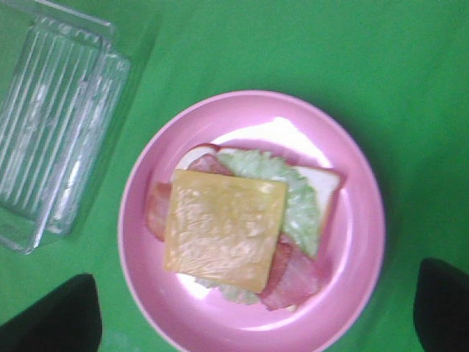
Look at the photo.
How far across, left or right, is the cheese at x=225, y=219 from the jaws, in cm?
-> 1.4 cm to the left
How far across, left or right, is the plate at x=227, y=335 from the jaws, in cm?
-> 1.4 cm to the left
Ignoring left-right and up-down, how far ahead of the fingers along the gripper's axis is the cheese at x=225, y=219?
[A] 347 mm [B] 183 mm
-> B
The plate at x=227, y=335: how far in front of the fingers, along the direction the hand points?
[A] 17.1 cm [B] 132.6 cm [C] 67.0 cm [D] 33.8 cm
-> A
